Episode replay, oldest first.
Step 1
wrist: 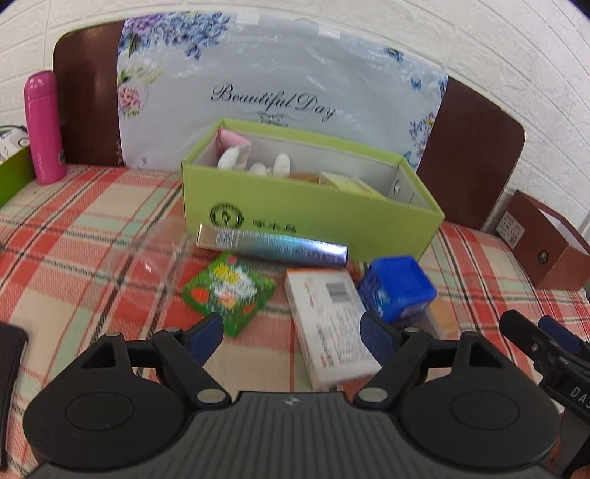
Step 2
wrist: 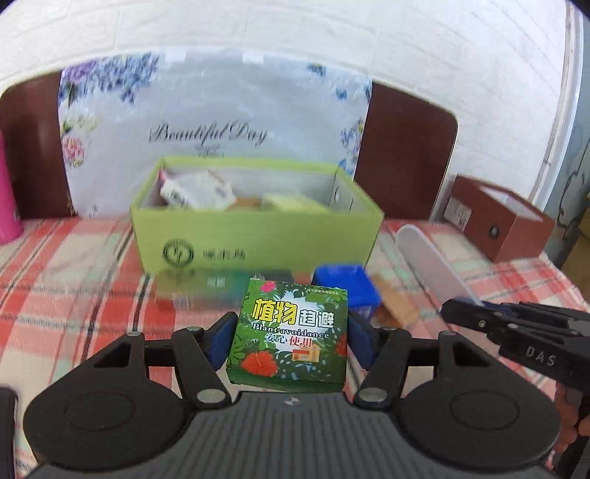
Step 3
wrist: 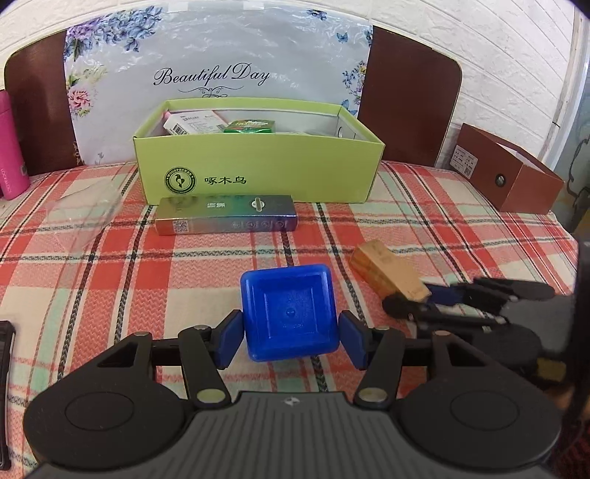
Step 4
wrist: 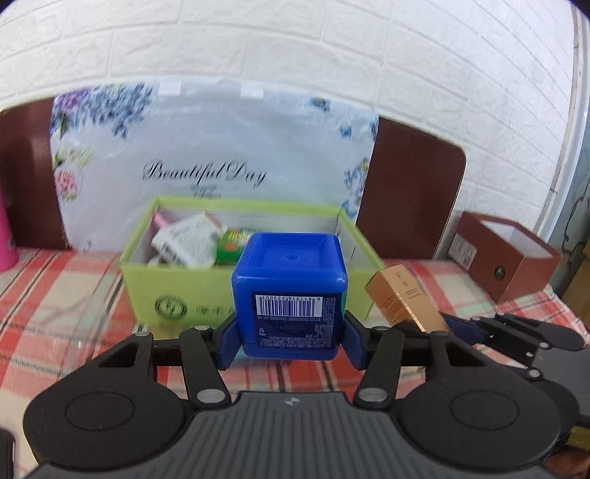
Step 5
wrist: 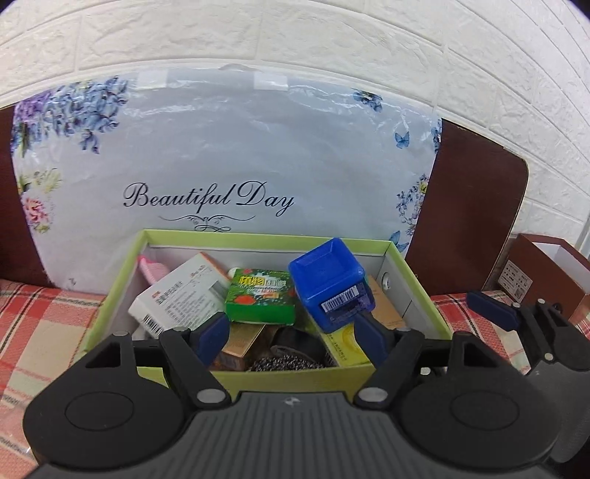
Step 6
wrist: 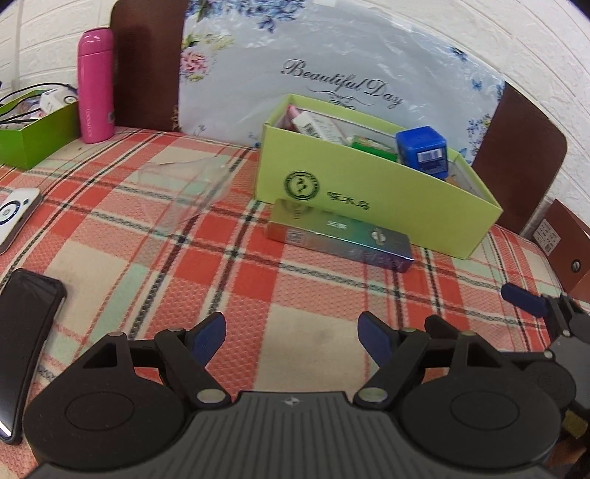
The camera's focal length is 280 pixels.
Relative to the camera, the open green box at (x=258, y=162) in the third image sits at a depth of 27.5cm.
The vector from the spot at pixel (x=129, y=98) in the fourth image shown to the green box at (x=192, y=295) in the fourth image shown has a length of 25.9cm.
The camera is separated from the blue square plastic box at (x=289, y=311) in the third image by 14.4cm.
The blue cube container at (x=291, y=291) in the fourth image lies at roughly 11.3cm from the camera.
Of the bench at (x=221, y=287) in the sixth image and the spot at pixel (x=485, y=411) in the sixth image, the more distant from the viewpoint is the bench at (x=221, y=287) in the sixth image.
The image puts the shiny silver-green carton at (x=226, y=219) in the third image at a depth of 26.0cm.
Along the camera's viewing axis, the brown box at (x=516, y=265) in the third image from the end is 35.4cm out.
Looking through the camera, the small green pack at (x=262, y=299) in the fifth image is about 23.0cm away.
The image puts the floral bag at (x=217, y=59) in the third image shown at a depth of 30.7cm.
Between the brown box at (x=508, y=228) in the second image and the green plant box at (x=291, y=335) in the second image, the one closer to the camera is the green plant box.
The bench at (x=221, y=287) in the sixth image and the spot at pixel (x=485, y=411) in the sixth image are 19.1cm apart.
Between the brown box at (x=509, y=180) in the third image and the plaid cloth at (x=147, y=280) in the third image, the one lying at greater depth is the brown box.
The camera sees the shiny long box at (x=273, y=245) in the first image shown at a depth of 25.0cm.
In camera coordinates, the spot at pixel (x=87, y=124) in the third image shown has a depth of 31.2cm.
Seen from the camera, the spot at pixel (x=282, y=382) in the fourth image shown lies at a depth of 24.5cm.
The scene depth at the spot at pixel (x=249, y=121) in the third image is 33.8cm.
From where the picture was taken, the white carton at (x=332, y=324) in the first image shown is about 21.5cm away.
